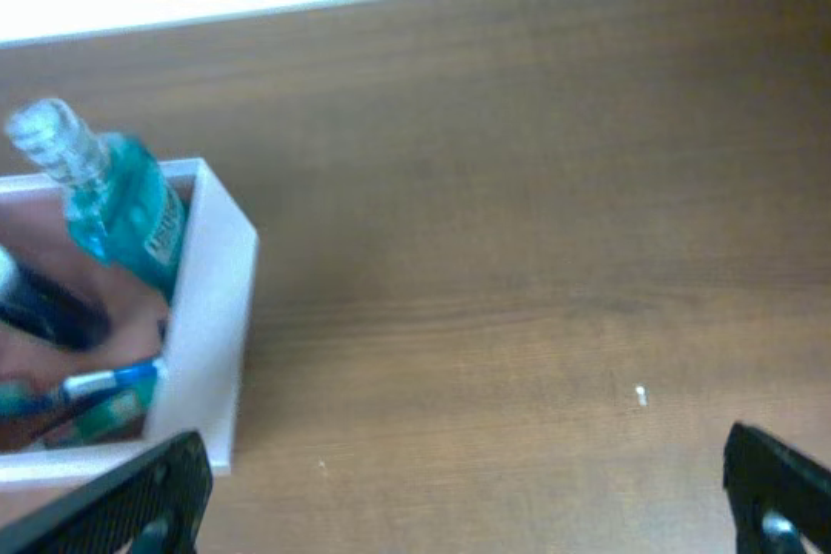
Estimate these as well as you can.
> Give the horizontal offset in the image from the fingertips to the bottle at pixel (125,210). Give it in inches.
left: 7.4 inches
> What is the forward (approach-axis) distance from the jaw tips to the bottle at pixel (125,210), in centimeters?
20.4 centimeters
